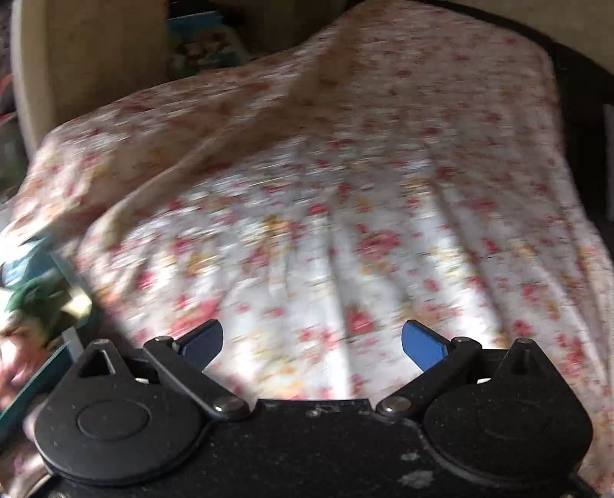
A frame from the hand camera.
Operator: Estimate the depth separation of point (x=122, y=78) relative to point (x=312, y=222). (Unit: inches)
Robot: 6.5 in.
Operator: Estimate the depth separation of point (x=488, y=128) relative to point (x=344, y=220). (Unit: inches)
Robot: 8.1 in.
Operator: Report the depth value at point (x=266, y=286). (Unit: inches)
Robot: 10.0 in.
